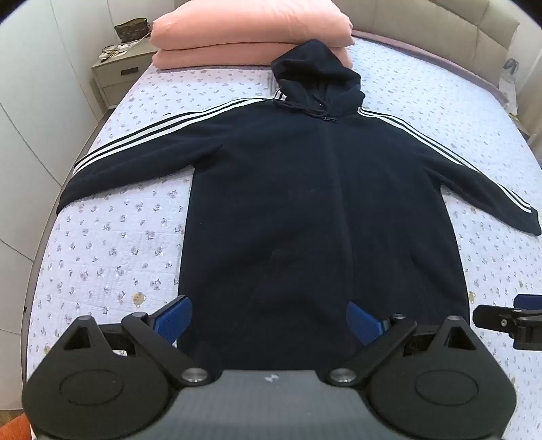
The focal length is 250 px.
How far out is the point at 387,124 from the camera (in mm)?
529

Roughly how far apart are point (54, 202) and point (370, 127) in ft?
4.59

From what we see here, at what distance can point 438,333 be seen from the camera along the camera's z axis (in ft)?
0.24

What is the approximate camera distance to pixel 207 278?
0.36 meters

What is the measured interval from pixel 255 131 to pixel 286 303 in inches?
13.62

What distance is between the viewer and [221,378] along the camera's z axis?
0.06 m

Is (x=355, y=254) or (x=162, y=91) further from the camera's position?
(x=162, y=91)

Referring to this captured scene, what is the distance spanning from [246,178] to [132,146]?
0.908ft

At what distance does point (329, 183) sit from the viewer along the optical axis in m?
0.44

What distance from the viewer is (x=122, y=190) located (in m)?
0.43

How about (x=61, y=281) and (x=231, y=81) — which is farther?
(x=231, y=81)

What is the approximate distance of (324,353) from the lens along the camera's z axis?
315mm

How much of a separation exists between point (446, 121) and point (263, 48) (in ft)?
1.98

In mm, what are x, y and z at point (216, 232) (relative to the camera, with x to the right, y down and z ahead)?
(-81, -10, 392)

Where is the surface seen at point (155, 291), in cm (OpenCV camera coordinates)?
(-17.1, 8.1, 35.5)

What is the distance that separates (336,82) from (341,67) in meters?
0.06

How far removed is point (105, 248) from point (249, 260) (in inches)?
10.15

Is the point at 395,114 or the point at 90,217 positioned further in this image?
the point at 395,114

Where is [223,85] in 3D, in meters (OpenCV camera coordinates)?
(-0.124, -0.416, 0.595)

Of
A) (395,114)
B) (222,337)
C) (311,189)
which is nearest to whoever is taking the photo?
(222,337)

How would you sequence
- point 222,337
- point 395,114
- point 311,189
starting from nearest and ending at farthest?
point 222,337, point 311,189, point 395,114

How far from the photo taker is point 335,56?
0.56 meters

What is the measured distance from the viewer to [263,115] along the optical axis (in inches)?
20.29
